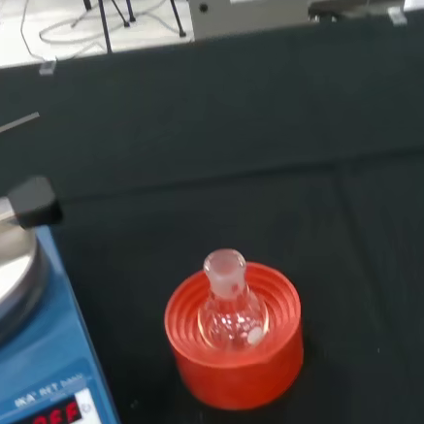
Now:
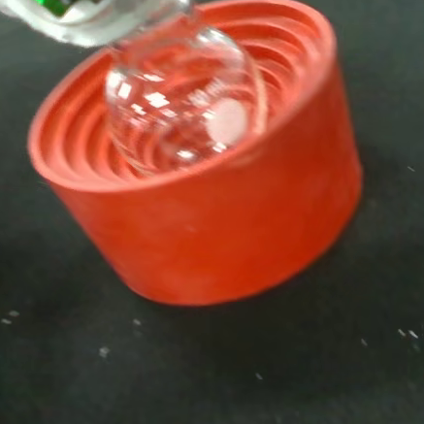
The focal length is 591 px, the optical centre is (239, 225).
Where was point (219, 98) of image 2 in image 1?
[251, 325]
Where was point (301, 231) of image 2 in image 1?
[278, 383]
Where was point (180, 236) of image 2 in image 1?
[232, 384]
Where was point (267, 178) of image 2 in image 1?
[270, 366]
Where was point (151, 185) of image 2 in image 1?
[227, 368]
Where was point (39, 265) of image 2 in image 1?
[143, 376]
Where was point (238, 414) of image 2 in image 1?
out of view
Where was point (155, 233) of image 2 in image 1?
[222, 382]
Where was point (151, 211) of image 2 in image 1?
[224, 375]
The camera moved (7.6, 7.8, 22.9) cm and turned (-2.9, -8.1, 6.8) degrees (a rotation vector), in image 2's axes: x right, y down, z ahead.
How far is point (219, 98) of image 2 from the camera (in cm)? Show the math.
Same point in image 1: (251, 325)
Lens distortion: small
Without the rotation = (251, 325) rotated by (2.9, 8.1, -6.8) degrees = (345, 289)
Disparity in y = 289 − 98 = 191 px
Pixels from centre = 289 − 225 = 64 px
Depth = (focal length × move down − pixels from centre × move ahead) ÷ disparity = (591 × 7.8 − 64 × 22.9) ÷ 191 = (4609.8 − 1465.6) ÷ 191 = 3144.2 ÷ 191 = 16.5 cm
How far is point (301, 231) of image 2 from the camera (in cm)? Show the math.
Same point in image 1: (278, 383)
Lens distortion: small
Without the rotation = (278, 383) rotated by (2.9, 8.1, -6.8) degrees = (379, 344)
Disparity in y = 344 − 231 = 113 px
Pixels from centre = 344 − 225 = 119 px
Depth = (focal length × move down − pixels from centre × move ahead) ÷ disparity = (591 × 7.8 − 119 × 22.9) ÷ 113 = (4609.8 − 2725.1) ÷ 113 = 1884.7 ÷ 113 = 16.7 cm
